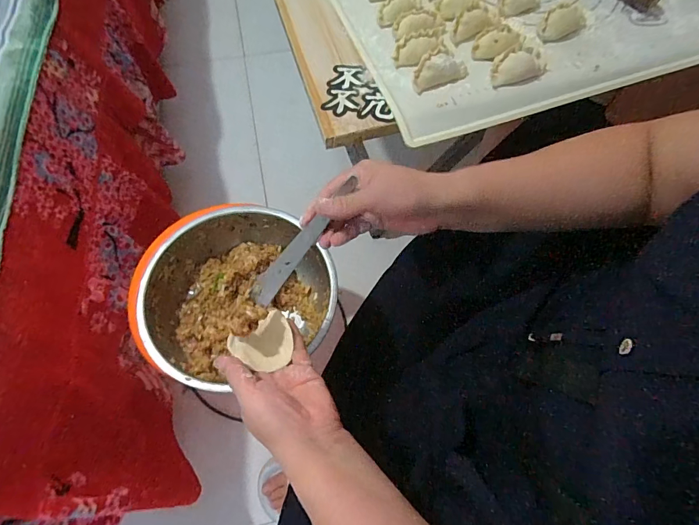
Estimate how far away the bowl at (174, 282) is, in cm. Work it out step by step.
Endpoints: (127, 299), (337, 298)
Real size ≈ 26.8 cm
Size in pixels = √((337 − 127)² + (299 − 298)²) = 210 px
Focal length ≈ 390 px
Depth = focal length × real size ÷ size in pixels = 390 × 26.8 ÷ 210 = 49.8 cm
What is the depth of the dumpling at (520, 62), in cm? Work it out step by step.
Endpoints: (490, 79), (544, 62)
Real size ≈ 5.8 cm
Size in pixels = √((544 − 490)² + (79 − 62)²) = 57 px
Depth = focal length × real size ÷ size in pixels = 390 × 5.8 ÷ 57 = 39.7 cm
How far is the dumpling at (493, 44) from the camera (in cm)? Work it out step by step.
Endpoints: (472, 59), (516, 31)
Real size ≈ 5.4 cm
Size in pixels = √((516 − 472)² + (59 − 31)²) = 52 px
Depth = focal length × real size ÷ size in pixels = 390 × 5.4 ÷ 52 = 40.5 cm
